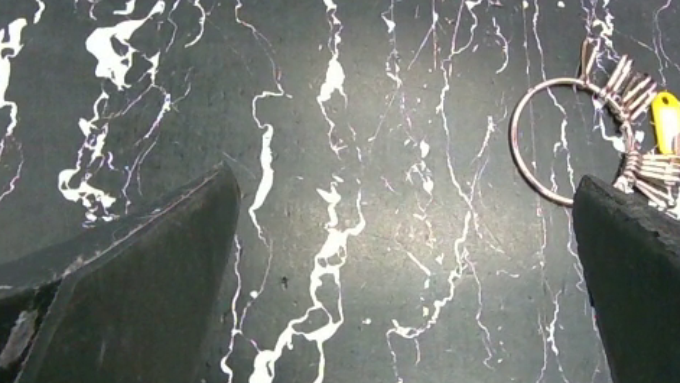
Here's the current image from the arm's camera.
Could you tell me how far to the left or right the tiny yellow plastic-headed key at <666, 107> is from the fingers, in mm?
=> Something like 173 mm right.
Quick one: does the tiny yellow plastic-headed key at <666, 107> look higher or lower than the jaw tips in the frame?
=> The tiny yellow plastic-headed key at <666, 107> is higher in the frame.
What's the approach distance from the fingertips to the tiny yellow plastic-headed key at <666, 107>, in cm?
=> 16.5 cm or so.
